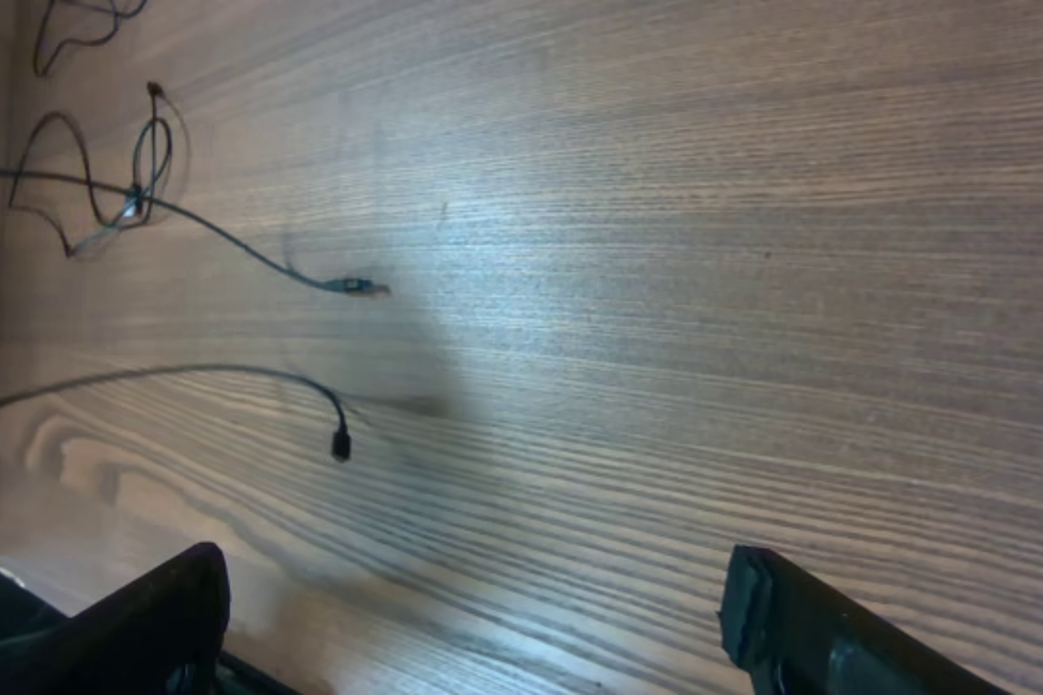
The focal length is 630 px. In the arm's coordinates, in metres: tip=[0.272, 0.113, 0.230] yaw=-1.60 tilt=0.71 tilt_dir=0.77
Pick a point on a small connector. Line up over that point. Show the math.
Small connector: pixel (340, 446)
Where the gripper would land: (755, 440)
Error right in the image ≈ -0.278 m
Error up in the image ≈ -0.022 m
Image right, in the arm's axes = (cos(yaw), sin(yaw)) = (cos(-1.60), sin(-1.60)) = (-0.029, -1.000)
Image up, in the arm's axes = (-sin(yaw), cos(yaw)) = (1.000, -0.029)
Move = error right × image right + error up × image up = -0.278 × (-0.029, -1.000) + (-0.022) × (1.000, -0.029) = (-0.014, 0.279) m
Target = tip + move = (0.272, 0.113) + (-0.014, 0.279) = (0.258, 0.392) m
Distance to move = √((-0.014)² + 0.279²) = 0.279 m
Lined up to begin with (within 0.02 m)? 0.279 ≥ 0.02, so no
